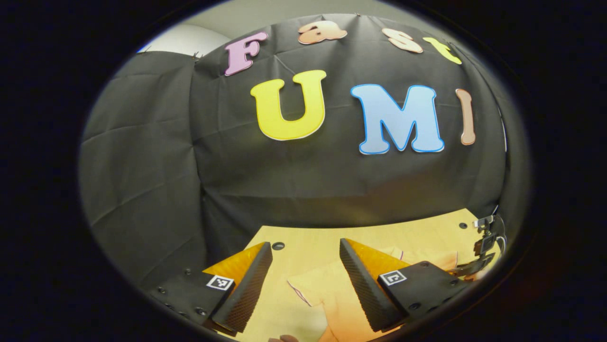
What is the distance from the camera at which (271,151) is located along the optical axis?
696 mm

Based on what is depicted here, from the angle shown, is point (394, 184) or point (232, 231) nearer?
point (394, 184)

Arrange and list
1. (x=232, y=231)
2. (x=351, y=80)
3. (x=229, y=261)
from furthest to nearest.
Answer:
(x=232, y=231), (x=351, y=80), (x=229, y=261)

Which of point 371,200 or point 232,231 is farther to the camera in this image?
point 232,231

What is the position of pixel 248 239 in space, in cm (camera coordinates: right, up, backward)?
(-34.5, -47.6, -85.0)

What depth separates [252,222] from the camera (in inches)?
32.08

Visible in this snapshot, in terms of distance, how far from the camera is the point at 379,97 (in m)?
0.506

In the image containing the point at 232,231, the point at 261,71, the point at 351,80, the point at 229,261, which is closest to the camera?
the point at 229,261

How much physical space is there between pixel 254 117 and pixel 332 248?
0.790 meters

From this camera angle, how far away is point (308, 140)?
0.645m

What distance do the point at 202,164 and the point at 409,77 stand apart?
127.6 cm

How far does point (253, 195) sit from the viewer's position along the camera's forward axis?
76.9 centimetres

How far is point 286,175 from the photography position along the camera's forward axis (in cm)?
70.5

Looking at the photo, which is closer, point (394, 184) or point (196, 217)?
point (394, 184)

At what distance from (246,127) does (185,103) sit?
0.613 m

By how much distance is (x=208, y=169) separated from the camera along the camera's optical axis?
2.671 ft

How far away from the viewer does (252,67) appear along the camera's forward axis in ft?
2.145

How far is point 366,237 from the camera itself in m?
0.590

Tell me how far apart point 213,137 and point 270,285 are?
0.886 m

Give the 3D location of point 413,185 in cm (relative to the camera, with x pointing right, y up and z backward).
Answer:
(51.3, -6.1, -56.3)

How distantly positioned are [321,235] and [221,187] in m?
0.641

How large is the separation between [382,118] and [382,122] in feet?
0.054

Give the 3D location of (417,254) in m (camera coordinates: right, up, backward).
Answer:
(0.444, -0.353, -0.376)
